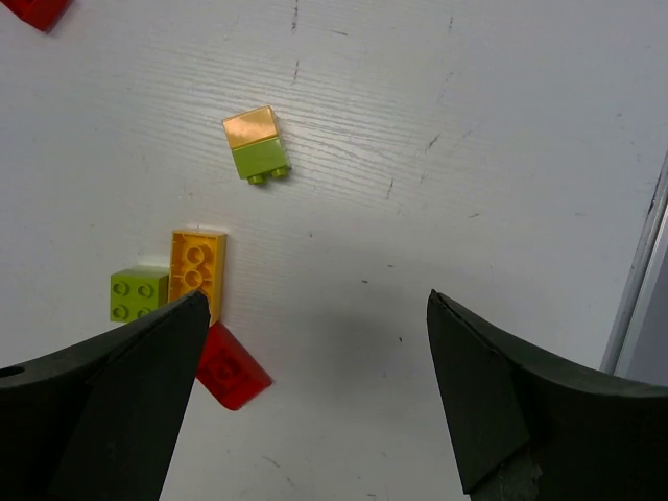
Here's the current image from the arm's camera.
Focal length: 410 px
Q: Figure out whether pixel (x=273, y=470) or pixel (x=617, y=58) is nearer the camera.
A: pixel (x=617, y=58)
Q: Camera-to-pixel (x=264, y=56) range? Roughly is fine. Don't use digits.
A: twenty-eight centimetres
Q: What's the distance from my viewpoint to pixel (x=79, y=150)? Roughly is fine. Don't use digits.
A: twenty-nine centimetres
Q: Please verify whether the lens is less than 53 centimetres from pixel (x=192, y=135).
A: yes
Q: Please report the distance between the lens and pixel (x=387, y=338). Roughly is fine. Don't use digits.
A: thirty-one centimetres
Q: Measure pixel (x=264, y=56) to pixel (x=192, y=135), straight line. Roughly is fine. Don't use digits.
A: seven centimetres
